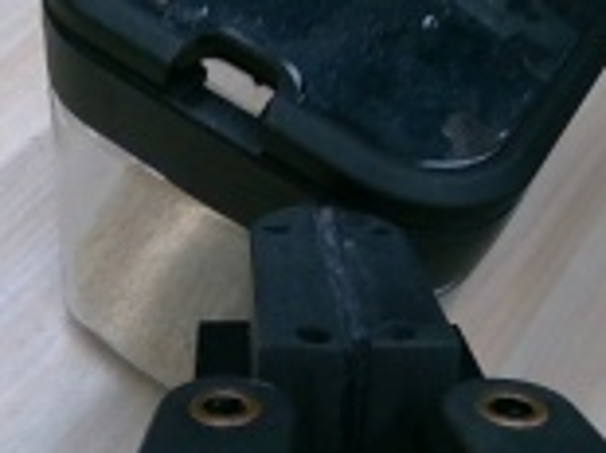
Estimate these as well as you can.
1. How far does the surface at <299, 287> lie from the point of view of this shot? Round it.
8 centimeters
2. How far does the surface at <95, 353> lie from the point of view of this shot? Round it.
18 centimeters
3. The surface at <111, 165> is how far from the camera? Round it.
13 centimeters
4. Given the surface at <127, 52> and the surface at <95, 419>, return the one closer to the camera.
The surface at <127, 52>
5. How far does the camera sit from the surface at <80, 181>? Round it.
14 centimeters
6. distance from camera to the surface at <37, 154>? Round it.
20 centimeters
